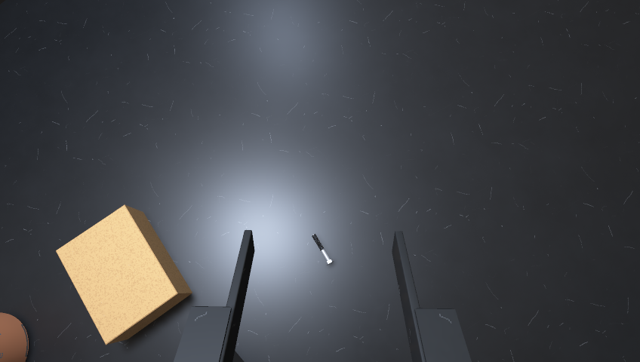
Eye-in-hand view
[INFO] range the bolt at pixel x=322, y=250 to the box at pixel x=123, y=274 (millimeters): 192
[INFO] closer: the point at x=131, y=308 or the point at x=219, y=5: point at x=131, y=308
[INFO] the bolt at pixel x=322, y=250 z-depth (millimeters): 412
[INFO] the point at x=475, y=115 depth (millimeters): 450
